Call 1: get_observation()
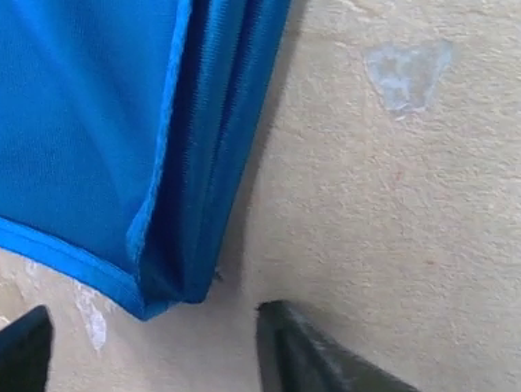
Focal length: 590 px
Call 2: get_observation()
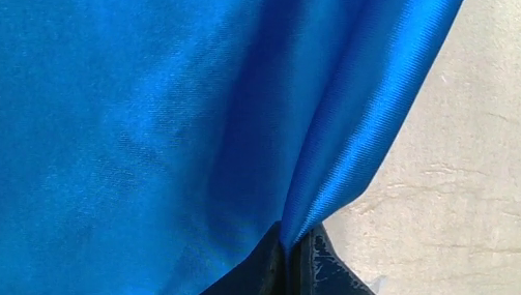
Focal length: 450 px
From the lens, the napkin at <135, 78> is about 15 cm away.
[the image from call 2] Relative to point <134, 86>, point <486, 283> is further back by 11 cm.
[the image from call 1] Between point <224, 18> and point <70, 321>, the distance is 10 cm.
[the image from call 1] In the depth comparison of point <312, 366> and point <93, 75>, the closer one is point <312, 366>.
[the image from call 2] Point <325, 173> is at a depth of 12 cm.
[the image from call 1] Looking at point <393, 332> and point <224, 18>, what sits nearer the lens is point <224, 18>.
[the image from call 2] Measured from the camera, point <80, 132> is 15 cm away.
